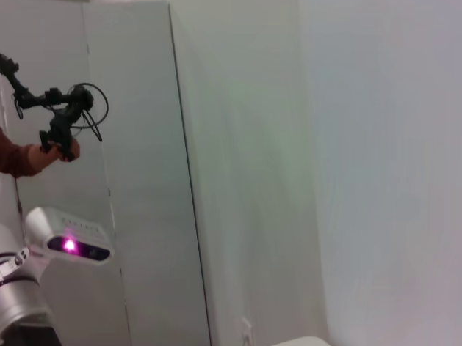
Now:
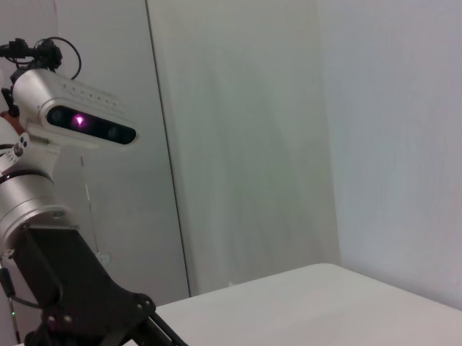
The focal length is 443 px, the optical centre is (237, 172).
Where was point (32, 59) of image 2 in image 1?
[67, 104]
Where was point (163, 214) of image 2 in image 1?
[183, 240]
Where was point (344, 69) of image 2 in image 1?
[329, 164]
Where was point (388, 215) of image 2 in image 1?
[364, 302]
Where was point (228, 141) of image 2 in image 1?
[243, 182]
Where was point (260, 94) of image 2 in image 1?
[270, 147]
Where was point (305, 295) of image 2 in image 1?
out of view
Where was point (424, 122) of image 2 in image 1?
[391, 230]
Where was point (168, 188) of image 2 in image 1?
[189, 216]
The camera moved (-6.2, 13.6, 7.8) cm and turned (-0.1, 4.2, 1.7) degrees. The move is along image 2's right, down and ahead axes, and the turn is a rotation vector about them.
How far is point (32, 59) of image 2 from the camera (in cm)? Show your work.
In image 1: (67, 104)
Lens distortion: small
Corrected for the turn = (67, 104) rotated by (0.1, -4.2, -1.7) degrees = (26, 107)
Shift in y = 107 - 59 = 48 px
Pixels from centre = 107 - 172 = -65 px
Depth = (focal length × move down - pixels from centre × move ahead) / shift = (443 × 13.6 - (-65) × 7.8) / 48 = (6024.8 - (-507)) / 48 = 6531.8 / 48 = 136.1 cm
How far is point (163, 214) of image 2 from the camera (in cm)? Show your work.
In image 1: (183, 240)
Lens distortion: small
Corrected for the turn = (183, 240) rotated by (0.1, -4.2, -1.7) degrees = (152, 242)
Shift in y = 242 - 214 = 28 px
Pixels from centre = 242 - 172 = 70 px
Depth = (focal length × move down - pixels from centre × move ahead) / shift = (443 × 13.6 - 70 × 7.8) / 28 = (6024.8 - 546) / 28 = 5478.8 / 28 = 195.7 cm
